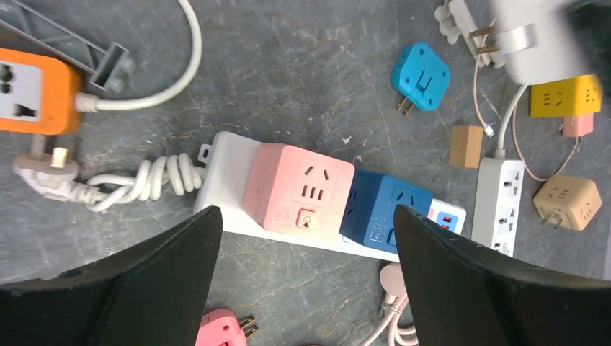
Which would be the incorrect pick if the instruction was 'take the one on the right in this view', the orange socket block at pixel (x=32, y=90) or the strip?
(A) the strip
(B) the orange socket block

B

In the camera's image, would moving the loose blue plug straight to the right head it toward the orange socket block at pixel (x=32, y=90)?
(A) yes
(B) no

B

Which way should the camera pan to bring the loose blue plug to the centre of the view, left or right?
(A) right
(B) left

A

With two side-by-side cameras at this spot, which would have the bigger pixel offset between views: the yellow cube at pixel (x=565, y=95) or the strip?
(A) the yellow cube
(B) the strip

B

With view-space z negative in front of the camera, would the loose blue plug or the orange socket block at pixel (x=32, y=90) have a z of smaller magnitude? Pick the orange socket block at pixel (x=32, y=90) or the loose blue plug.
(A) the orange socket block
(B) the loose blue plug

A

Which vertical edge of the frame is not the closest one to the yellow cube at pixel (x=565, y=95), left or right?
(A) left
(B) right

A

